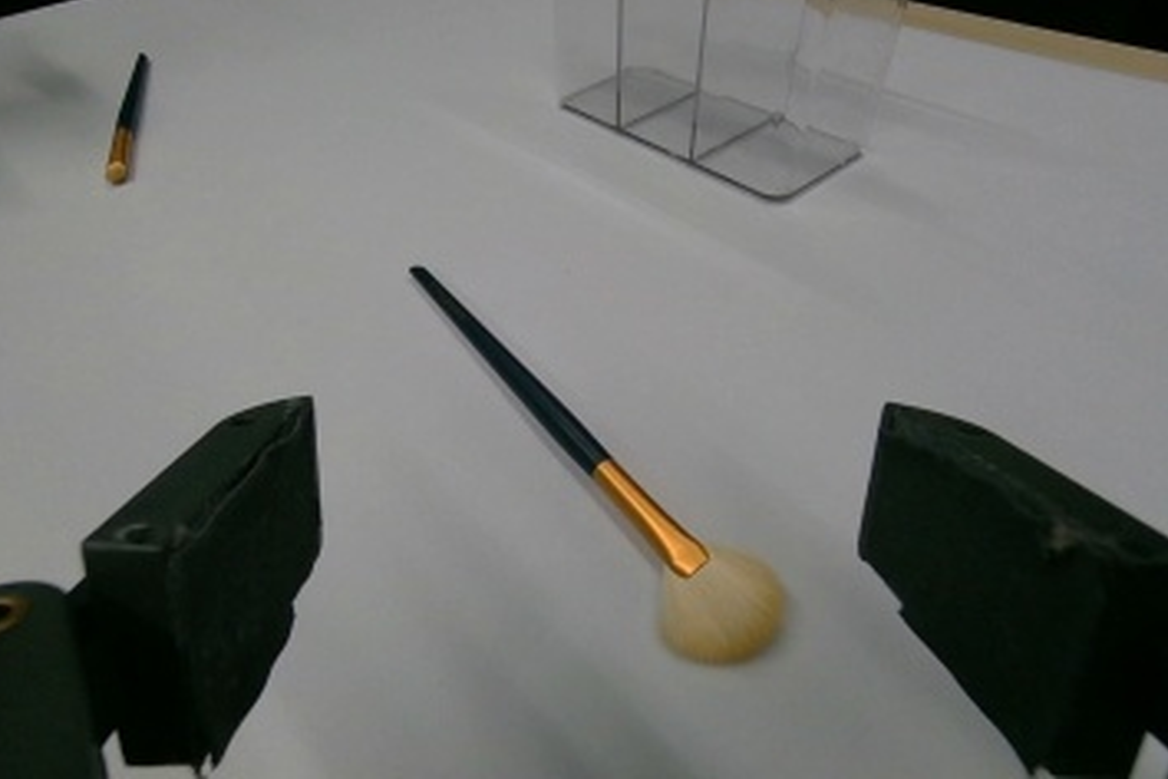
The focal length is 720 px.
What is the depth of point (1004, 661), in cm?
7.3
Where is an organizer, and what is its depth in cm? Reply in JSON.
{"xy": [734, 74], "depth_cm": 25.6}
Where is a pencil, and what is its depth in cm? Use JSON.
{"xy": [120, 153], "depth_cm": 32.4}
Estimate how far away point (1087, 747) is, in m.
0.067
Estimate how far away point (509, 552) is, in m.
0.173
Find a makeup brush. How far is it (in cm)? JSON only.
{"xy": [724, 589], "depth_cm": 15.9}
